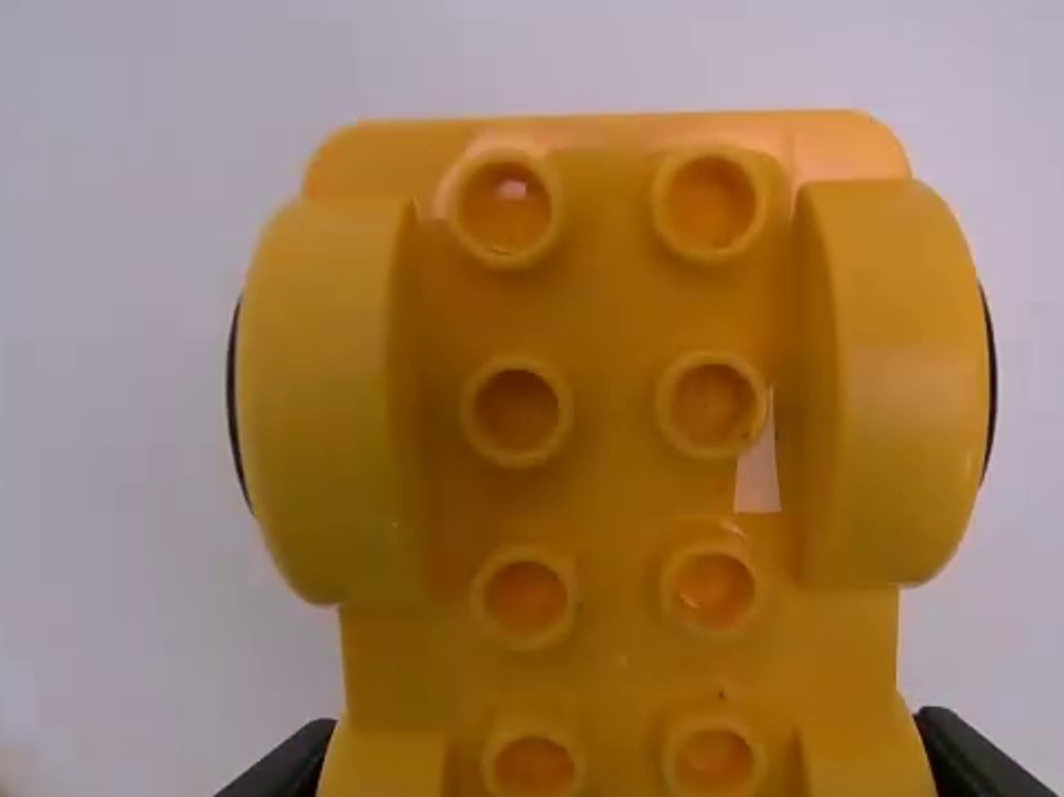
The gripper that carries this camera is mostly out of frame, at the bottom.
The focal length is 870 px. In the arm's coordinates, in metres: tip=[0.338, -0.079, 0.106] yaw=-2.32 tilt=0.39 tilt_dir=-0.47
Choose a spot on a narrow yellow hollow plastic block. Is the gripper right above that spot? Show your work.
Narrow yellow hollow plastic block: at (628, 751)
Where the gripper would land: (628, 764)
Error right in the image ~ 0.002 m
Error up in the image ~ 0.008 m
Image right, in the arm's axes = (cos(yaw), sin(yaw)) = (cos(-2.32), sin(-2.32)) = (-0.681, -0.732)
Image up, in the arm's axes = (-sin(yaw), cos(yaw)) = (0.732, -0.681)
Move = error right * image right + error up * image up = 0.002 * (-0.681, -0.732) + 0.008 * (0.732, -0.681) = (0.004, -0.007) m
Target = tip + move = (0.338, -0.079) + (0.004, -0.007) = (0.342, -0.086) m
Length of the move = sqrt(0.004**2 + (-0.007)**2) = 0.008 m
Lined up (within 0.02 m)? 0.008 < 0.02, so yes
